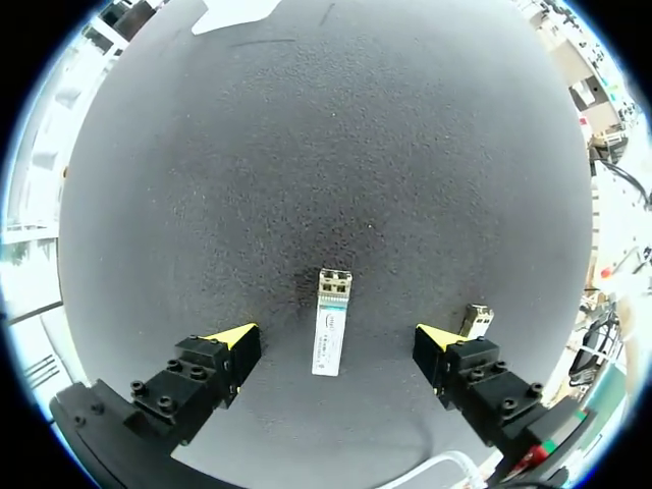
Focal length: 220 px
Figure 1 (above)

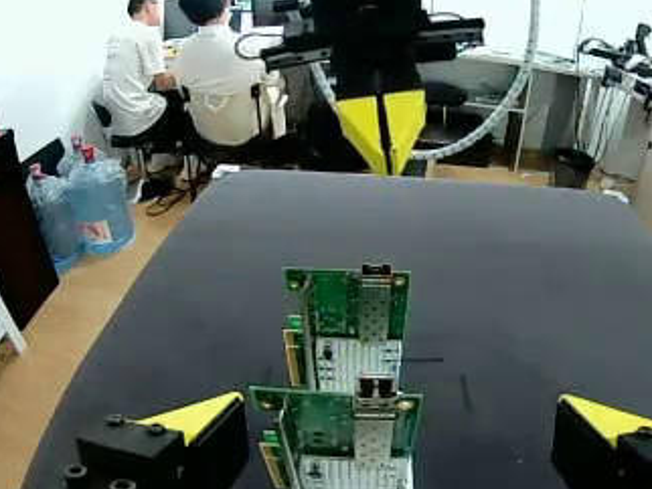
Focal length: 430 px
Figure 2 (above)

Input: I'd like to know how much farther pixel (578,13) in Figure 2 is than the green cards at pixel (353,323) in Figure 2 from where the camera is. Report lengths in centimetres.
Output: Along the viewing axis, pixel (578,13) in Figure 2 lies beyond the green cards at pixel (353,323) in Figure 2 by 194.0 centimetres.
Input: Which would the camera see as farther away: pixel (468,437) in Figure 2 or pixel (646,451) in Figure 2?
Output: Of the pair pixel (468,437) in Figure 2 and pixel (646,451) in Figure 2, the one farther out is pixel (468,437) in Figure 2.
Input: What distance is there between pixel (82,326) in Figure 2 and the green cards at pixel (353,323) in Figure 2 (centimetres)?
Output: The real-world distance between pixel (82,326) in Figure 2 and the green cards at pixel (353,323) in Figure 2 is approximately 159.5 centimetres.
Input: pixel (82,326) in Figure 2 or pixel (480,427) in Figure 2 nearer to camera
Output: Of pixel (82,326) in Figure 2 and pixel (480,427) in Figure 2, nearest the camera position is pixel (480,427) in Figure 2.
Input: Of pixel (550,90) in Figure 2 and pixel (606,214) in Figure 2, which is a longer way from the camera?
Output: Measured from the camera, the farther of pixel (550,90) in Figure 2 and pixel (606,214) in Figure 2 is pixel (550,90) in Figure 2.
